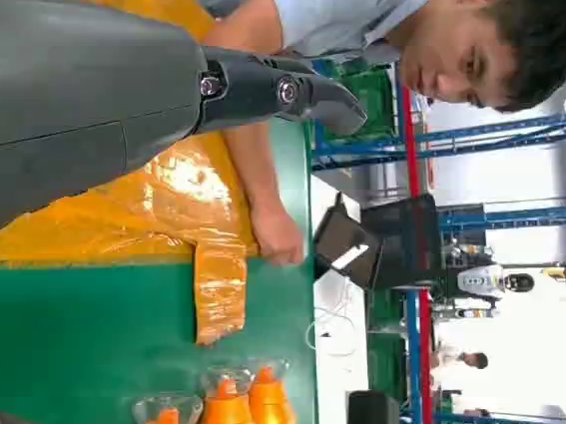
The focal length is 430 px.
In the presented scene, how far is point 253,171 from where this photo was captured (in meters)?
0.603

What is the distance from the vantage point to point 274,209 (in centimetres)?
63.9

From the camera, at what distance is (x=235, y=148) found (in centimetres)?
58.3

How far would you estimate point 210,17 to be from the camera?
23.01 inches

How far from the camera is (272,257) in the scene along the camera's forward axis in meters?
0.660

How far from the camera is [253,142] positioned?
586 millimetres
